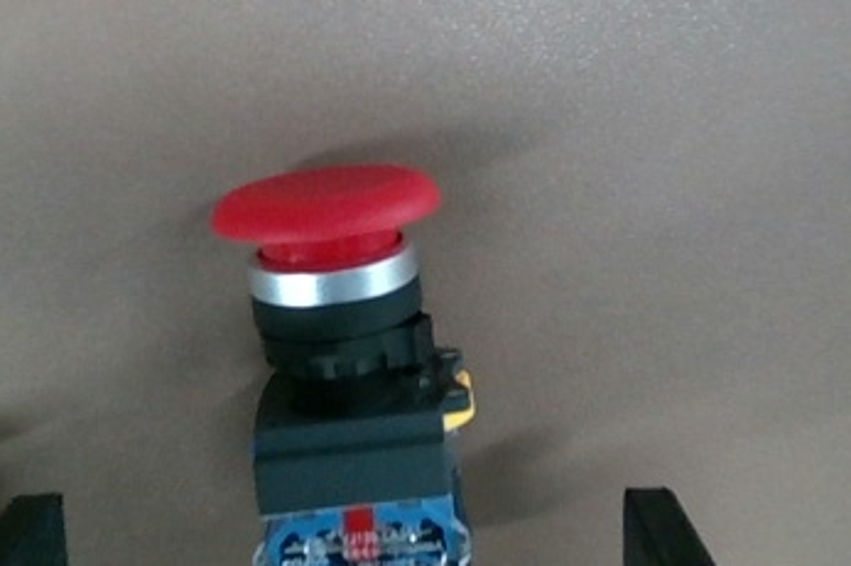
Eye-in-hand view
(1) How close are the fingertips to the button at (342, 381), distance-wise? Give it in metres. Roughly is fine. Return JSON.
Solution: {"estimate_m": 0.02}
